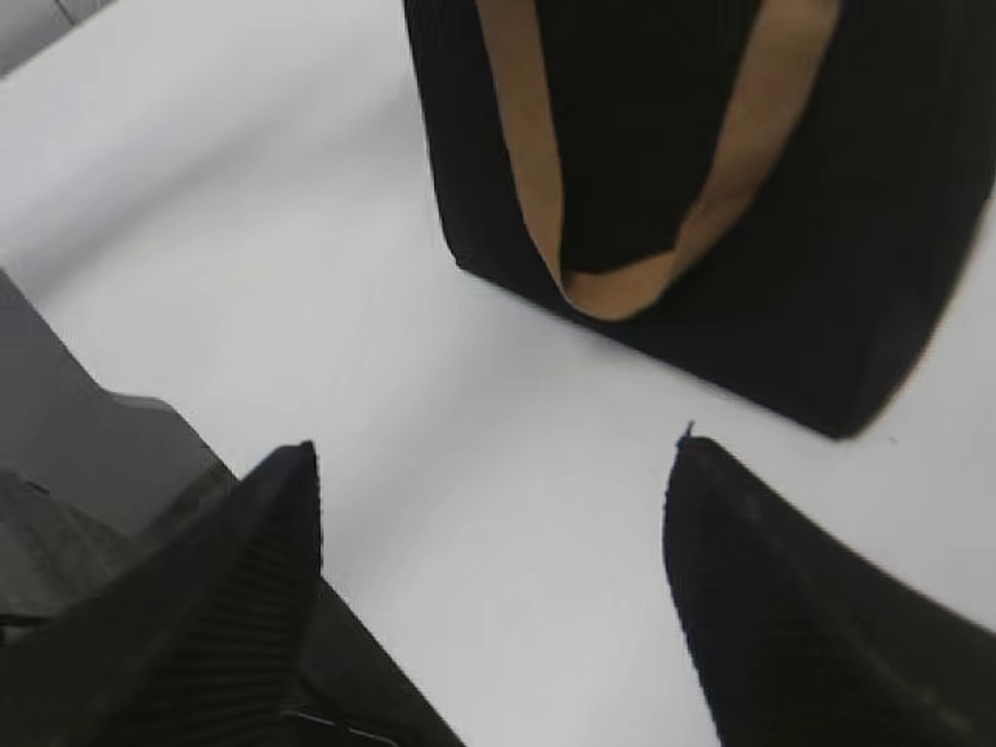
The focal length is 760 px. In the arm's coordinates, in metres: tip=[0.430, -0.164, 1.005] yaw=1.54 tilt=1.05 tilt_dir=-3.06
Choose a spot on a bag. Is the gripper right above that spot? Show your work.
Bag: at (872, 234)
Spot straight below the gripper: (603, 736)
Error right in the image ≈ 0.120 m
Error up in the image ≈ 0.142 m
Image right, in the arm's axes = (cos(yaw), sin(yaw)) = (cos(1.54), sin(1.54)) = (0.031, 1.000)
Image up, in the arm's axes = (-sin(yaw), cos(yaw)) = (-1.000, 0.031)
Move = error right * image right + error up * image up = 0.120 * (0.031, 1.000) + 0.142 * (-1.000, 0.031) = (-0.138, 0.124) m
Goal = tip + move = (0.430, -0.164) + (-0.138, 0.124) = (0.292, -0.040) m
Distance to move = sqrt((-0.138)^2 + 0.124^2) = 0.186 m
Lined up (within 0.02 m)? 0.186 >= 0.02, so no
